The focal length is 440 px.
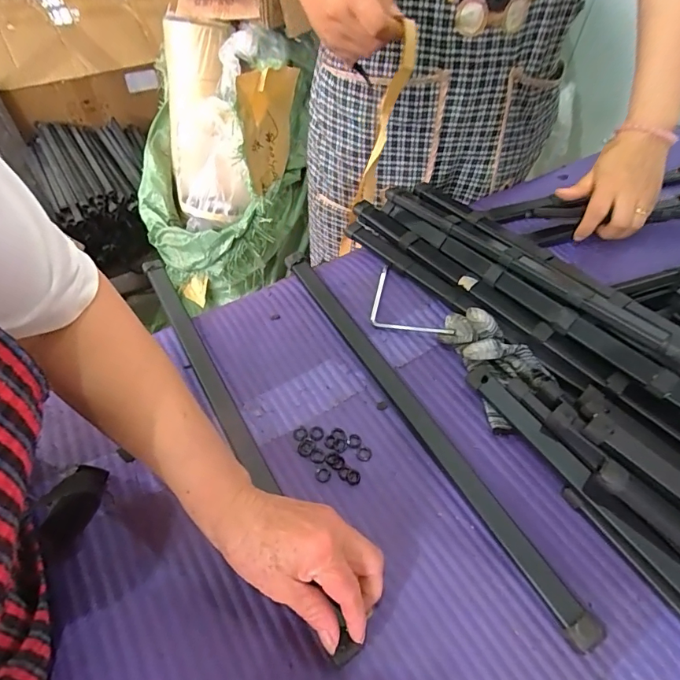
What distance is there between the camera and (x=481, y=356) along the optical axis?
427 mm

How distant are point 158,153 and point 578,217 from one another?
1104 millimetres

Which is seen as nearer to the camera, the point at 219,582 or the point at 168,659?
the point at 168,659

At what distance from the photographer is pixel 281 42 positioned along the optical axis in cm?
104.8

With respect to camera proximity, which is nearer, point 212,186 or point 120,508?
point 120,508

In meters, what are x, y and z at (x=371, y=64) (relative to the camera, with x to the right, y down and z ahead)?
(0.037, -0.332, 0.530)

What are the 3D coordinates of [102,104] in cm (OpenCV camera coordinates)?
(-84.0, -83.5, 155.9)

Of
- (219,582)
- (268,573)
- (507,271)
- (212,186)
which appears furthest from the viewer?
(212,186)

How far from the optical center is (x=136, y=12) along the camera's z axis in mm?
1531

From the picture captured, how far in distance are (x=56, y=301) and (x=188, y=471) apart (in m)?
0.132

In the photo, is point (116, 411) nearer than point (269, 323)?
Yes

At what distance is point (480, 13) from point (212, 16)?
2.988 feet

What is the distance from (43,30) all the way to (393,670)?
200.6cm

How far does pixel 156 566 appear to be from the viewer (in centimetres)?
31.6

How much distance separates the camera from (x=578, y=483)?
0.359m

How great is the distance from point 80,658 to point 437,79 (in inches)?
25.09

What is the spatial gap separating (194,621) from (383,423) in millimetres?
215

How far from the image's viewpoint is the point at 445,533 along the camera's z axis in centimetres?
35.9

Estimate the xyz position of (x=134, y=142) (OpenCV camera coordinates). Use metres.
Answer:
(-0.715, -0.687, 1.528)

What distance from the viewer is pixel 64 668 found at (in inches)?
11.00

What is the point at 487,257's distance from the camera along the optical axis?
0.475m

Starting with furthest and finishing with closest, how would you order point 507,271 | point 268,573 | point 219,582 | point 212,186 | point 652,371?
point 212,186, point 507,271, point 652,371, point 219,582, point 268,573

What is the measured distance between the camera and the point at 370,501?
37.3 cm
